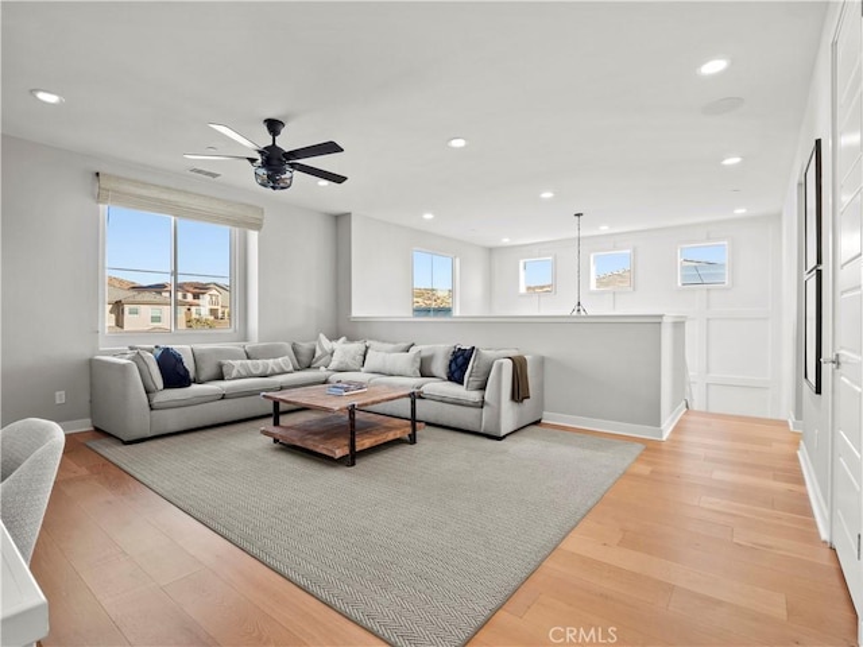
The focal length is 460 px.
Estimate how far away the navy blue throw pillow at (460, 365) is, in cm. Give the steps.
Edges: (465, 347), (453, 382)
Physical size ≈ 38.6 cm
Apparent size = √((465 − 453)² + (382 − 347)²) = 37 px
Distance from the camera = focal length × physical size / apparent size = 460 × 38.6 / 37 = 479.9 cm
